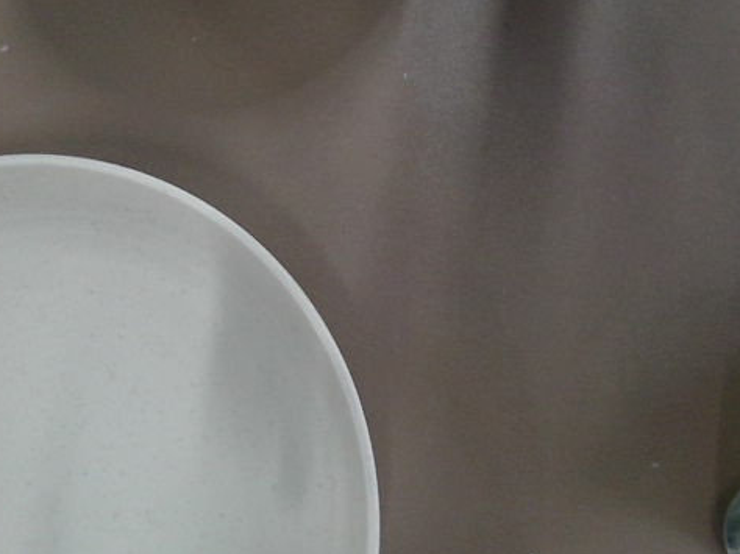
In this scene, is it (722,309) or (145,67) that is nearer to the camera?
(722,309)

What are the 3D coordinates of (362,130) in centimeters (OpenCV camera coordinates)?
(-0.2, -4.5, 22.3)

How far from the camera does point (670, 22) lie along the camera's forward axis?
8.52 inches

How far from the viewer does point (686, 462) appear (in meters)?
0.203

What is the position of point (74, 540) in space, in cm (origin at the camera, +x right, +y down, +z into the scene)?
(-8.8, 7.8, 21.6)

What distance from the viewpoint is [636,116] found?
0.705ft

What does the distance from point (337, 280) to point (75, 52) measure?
115 millimetres

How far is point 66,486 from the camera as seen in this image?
21.8cm

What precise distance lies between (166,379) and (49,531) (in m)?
0.057

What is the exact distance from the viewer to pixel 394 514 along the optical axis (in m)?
0.211

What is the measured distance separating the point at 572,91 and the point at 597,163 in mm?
23

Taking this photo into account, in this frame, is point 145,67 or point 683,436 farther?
point 145,67

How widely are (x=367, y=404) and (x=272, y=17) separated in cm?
12.5

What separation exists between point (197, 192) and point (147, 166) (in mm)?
19

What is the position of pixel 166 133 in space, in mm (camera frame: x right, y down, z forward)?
(-65, -46, 230)

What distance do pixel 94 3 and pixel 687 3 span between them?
0.188 meters

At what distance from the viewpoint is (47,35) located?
0.237 m

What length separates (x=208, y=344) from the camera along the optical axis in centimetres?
21.8

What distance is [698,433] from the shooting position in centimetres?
20.4

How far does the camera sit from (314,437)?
0.677ft
